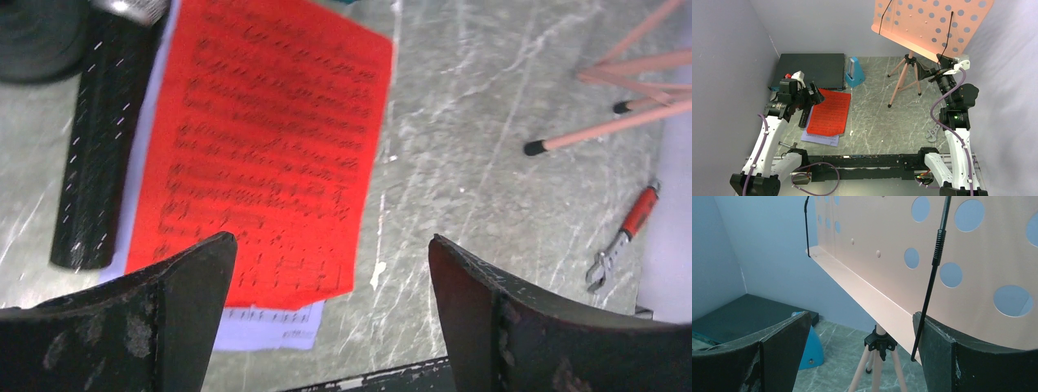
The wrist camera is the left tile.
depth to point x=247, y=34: 309 mm.
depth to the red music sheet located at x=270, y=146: 334 mm.
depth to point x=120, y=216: 288 mm.
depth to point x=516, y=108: 472 mm.
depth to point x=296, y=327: 365 mm.
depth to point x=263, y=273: 343 mm.
